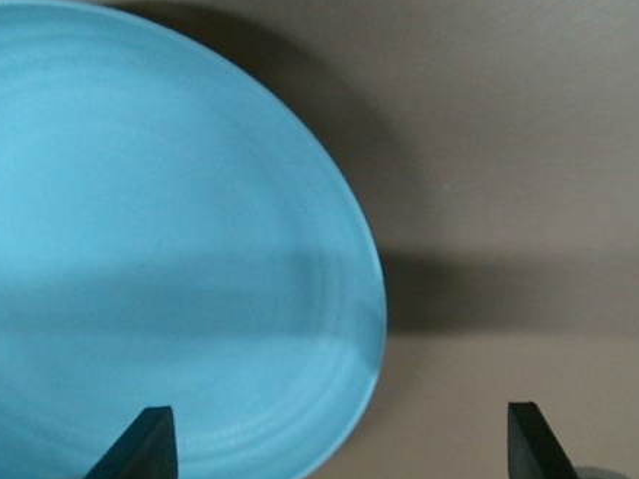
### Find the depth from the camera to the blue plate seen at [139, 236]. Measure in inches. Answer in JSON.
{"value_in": 8.0}

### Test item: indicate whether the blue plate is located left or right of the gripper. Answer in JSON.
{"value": "left"}

